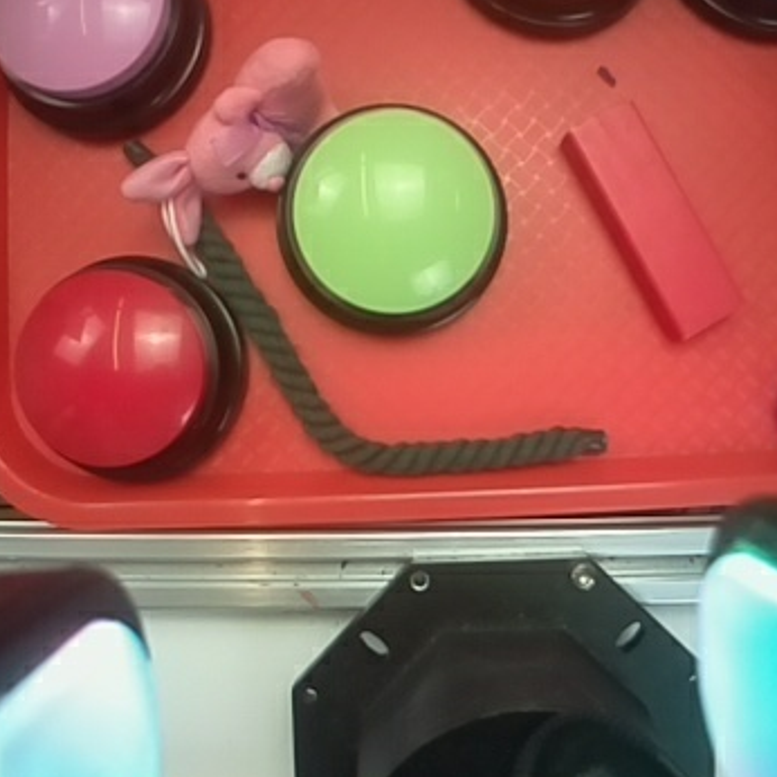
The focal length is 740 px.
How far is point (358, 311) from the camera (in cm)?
28.3
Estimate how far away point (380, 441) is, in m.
0.310
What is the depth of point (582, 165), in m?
0.298
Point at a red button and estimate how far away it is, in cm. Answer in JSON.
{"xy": [120, 364], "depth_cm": 28.4}
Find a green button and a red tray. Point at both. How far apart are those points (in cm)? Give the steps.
Green button: pixel (396, 212), depth ≈ 27.5 cm
Red tray: pixel (427, 479), depth ≈ 30.7 cm
Difference across the image ≈ 10.5 cm
Depth difference = 30.7 − 27.5 = 3.2 cm
Straight-line distance = √(difference across the image² + depth difference²) = √(10.5² + 3.2²) = 11.0 cm
